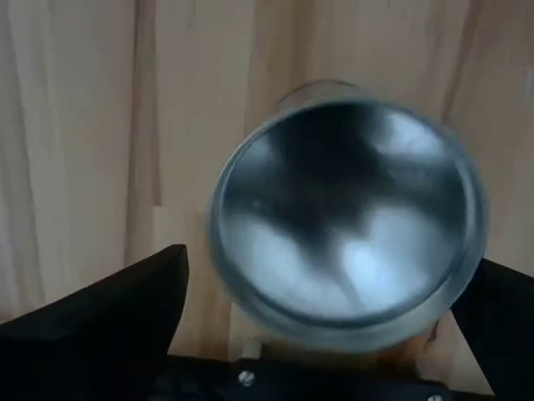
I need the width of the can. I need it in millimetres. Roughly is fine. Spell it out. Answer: sixty-two millimetres
